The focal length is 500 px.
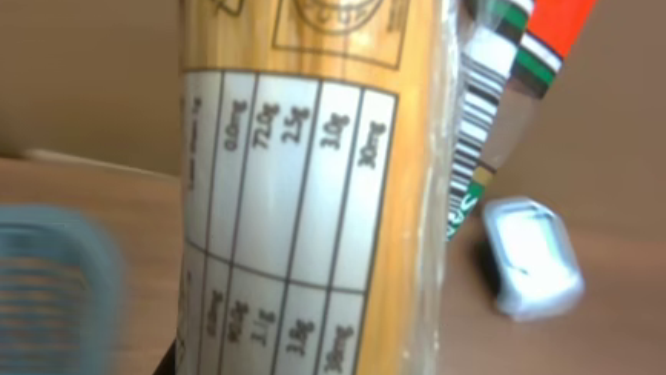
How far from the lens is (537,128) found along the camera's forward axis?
0.665 meters

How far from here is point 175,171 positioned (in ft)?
2.444

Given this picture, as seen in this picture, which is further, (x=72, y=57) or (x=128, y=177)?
(x=128, y=177)

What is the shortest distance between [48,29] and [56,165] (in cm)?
21.5

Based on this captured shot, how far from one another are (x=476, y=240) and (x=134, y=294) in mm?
486

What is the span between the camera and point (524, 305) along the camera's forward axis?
655 millimetres

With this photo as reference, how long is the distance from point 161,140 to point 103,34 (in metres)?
0.177

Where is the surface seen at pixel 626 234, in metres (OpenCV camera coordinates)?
(0.455, 0.073, 0.830)

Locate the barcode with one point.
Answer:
(484, 105)

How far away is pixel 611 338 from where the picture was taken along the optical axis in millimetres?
700

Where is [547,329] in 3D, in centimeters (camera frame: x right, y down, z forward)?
(27.8, 18.6, 69.0)

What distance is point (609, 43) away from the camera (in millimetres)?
572

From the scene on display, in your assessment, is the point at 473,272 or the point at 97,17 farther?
the point at 473,272

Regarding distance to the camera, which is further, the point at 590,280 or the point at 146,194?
the point at 590,280

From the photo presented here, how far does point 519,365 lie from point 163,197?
20.35 inches

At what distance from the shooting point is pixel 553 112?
2.118ft

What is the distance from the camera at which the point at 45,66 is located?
602mm

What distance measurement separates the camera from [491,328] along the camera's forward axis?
2.210ft
